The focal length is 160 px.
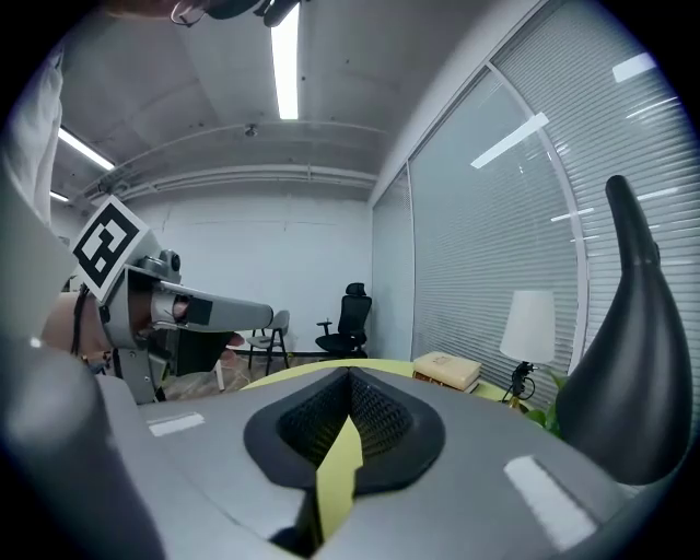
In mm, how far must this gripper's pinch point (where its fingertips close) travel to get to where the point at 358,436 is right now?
396

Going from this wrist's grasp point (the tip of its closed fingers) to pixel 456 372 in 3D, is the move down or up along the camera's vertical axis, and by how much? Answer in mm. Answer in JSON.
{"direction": "down", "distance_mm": 257}

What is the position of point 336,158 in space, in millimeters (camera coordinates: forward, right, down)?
(2389, -222, -2108)

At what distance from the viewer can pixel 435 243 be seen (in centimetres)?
107.5

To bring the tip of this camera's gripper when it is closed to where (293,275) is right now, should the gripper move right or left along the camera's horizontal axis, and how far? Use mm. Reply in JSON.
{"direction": "left", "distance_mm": 849}

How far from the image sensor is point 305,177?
212.4cm

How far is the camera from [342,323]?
2339 mm

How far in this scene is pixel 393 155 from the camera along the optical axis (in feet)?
5.477

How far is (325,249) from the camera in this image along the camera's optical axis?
2.531m

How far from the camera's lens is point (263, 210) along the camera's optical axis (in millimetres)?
2395

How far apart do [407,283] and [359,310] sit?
3.014ft

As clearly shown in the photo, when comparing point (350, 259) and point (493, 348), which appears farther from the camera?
point (350, 259)

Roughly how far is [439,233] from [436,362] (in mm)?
853

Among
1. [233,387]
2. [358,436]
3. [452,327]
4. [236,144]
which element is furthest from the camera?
[236,144]

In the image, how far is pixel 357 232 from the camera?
261.0 centimetres

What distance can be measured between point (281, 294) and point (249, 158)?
2.390 metres

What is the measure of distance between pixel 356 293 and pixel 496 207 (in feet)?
6.234

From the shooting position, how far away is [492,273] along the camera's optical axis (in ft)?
2.123

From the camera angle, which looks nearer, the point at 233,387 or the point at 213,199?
the point at 233,387

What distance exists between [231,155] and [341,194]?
2.095 metres

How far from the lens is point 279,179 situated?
2.115 meters

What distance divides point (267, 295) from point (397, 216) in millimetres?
2125

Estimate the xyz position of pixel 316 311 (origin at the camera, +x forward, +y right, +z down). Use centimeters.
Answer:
(249.0, -50.6, 43.4)

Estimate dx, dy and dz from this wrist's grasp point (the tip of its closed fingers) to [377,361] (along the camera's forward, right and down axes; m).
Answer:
(0.705, 0.156, 0.359)

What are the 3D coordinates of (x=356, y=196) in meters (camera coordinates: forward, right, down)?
(2.664, 0.112, -1.503)

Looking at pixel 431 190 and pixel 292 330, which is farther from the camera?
pixel 292 330

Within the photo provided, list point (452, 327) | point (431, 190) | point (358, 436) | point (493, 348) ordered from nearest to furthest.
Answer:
point (358, 436), point (493, 348), point (452, 327), point (431, 190)
